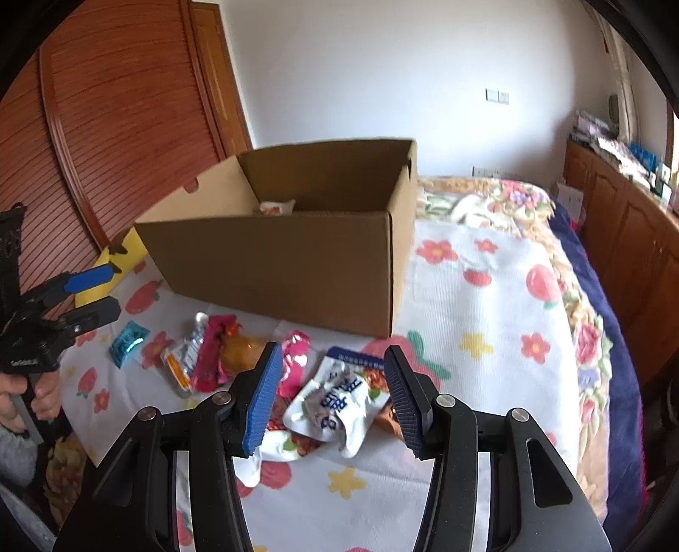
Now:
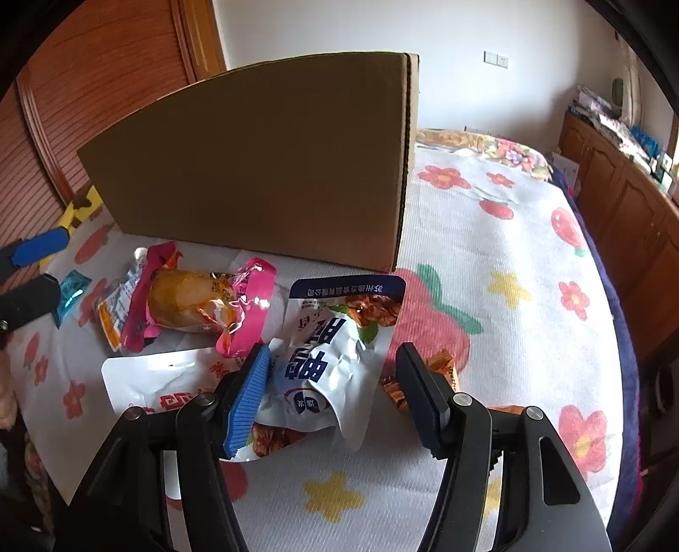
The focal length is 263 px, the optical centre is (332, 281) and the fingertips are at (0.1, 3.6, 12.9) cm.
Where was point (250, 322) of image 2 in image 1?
[294, 374]
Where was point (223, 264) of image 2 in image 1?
[269, 331]
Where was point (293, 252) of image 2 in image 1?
[317, 322]
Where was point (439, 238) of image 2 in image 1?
[426, 309]
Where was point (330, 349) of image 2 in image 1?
[350, 396]
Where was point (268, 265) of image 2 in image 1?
[304, 335]
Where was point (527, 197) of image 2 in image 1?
[507, 261]
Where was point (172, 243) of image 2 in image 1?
[232, 315]
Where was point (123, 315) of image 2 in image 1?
[192, 364]
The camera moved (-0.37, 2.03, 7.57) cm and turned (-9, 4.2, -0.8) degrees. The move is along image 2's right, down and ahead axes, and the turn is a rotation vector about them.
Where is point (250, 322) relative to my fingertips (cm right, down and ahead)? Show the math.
Match in image 1: (294, 374)
Lens distortion: small
With the camera's turn undone = (294, 374) rotated by (9, -4.2, 0.8) degrees = (275, 330)
Shift in x = 275 - 250 = 25 px
Pixels from centre = 275 - 332 = -57 px
Depth = (focal length × move right - pixels from centre × move ahead) / shift = (263 × (-0.37) - (-57) × 7.57) / 25 = (-97.31 - (-431.49)) / 25 = 334.18 / 25 = 13.4 cm
Right of the camera ≈ -4.4 cm
Down from the camera ≈ 2.2 cm
Offset = (right, down, depth) - fingertips = (-4.4, 2.2, 13.4) - (0.1, 3.6, 12.9) = (-4.5, -1.4, 0.5) cm
If I closed now, would that point be between the fingertips? maybe
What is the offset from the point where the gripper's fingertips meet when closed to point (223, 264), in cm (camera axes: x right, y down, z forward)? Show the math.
Match in image 1: (269, 331)
Lens distortion: too large to triangulate
Estimated depth ≈ 17.9 cm
Right of the camera ≈ -7.9 cm
Down from the camera ≈ -1.2 cm
Offset = (right, down, depth) - fingertips = (-7.9, -1.2, 17.9) - (0.1, 3.6, 12.9) = (-8.0, -4.8, 5.0) cm
If I closed now, would that point be between the fingertips? no
